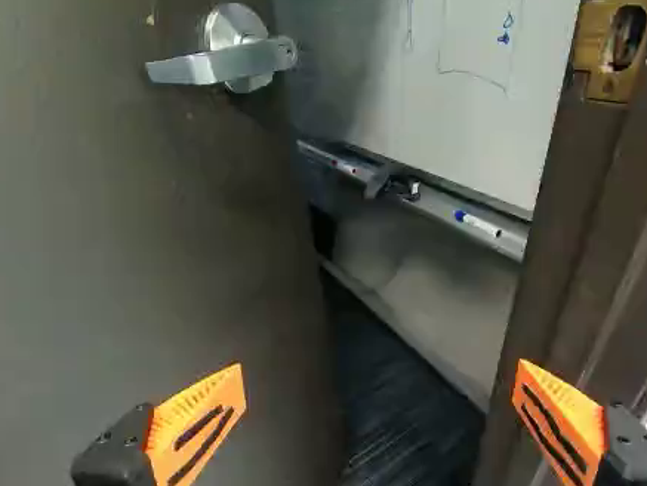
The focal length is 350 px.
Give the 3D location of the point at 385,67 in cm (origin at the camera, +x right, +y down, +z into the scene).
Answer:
(15.1, -40.7, 87.6)

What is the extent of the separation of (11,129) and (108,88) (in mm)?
83

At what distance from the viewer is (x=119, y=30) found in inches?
13.67

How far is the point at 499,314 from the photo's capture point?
0.894 metres

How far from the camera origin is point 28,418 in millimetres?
329

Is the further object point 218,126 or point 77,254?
point 218,126

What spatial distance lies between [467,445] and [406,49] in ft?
3.433

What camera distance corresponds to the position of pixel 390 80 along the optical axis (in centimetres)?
87.6

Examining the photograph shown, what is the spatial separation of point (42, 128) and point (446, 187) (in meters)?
0.704

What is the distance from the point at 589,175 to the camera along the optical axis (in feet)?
0.761

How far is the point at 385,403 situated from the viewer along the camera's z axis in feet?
3.615

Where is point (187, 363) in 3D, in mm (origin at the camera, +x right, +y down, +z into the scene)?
(-170, 154, 460)

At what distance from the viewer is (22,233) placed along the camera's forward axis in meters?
0.311

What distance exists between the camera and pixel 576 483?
0.343ft

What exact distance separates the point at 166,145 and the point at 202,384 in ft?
0.988

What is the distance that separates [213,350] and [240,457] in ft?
0.741

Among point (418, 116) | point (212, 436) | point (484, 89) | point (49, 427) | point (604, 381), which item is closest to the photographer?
point (212, 436)

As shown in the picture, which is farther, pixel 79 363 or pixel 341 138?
pixel 341 138

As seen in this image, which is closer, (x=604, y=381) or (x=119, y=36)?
(x=604, y=381)

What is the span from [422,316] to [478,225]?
591mm

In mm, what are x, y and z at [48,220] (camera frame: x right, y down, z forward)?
(-220, -16, 324)

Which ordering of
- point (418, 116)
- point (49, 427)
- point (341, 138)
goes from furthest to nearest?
point (341, 138)
point (418, 116)
point (49, 427)

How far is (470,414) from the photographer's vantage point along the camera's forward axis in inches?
40.13
